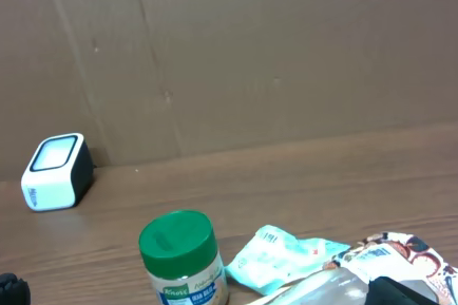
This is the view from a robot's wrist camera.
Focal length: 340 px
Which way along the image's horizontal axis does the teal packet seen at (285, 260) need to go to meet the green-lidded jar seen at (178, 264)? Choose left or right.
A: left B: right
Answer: A: left
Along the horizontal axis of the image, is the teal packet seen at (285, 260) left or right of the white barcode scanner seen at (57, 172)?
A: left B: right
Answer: B: right
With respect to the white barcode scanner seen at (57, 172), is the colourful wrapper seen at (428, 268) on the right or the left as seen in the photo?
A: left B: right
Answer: B: right
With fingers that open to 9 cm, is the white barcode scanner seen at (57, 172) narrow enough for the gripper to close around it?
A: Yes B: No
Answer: B: No
